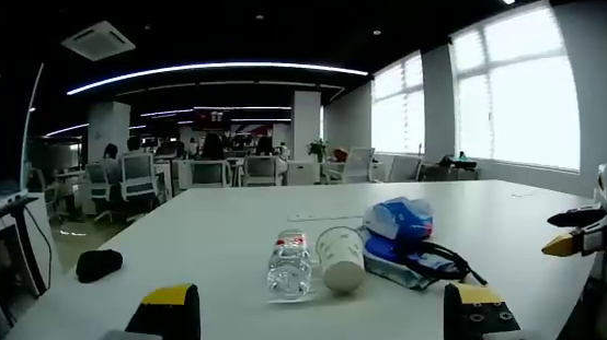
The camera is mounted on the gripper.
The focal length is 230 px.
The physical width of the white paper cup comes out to 6 centimeters.
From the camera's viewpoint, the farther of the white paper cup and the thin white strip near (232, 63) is the thin white strip.
